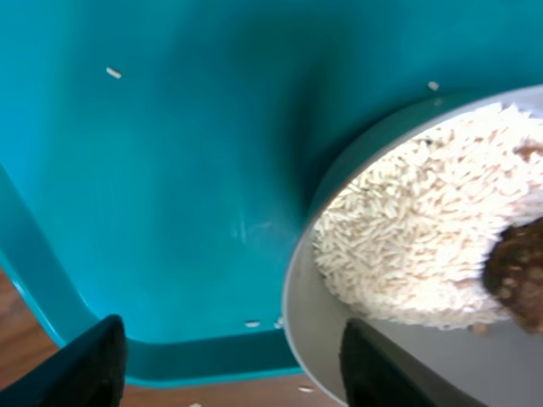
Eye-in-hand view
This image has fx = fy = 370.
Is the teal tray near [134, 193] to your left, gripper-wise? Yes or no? yes
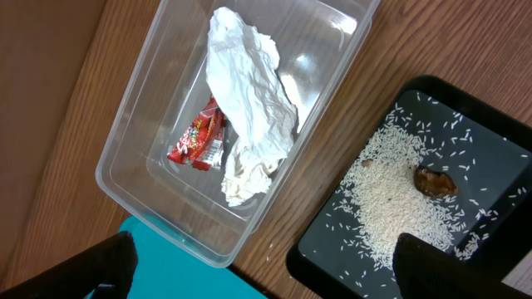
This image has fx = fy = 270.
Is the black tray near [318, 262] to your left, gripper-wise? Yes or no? no
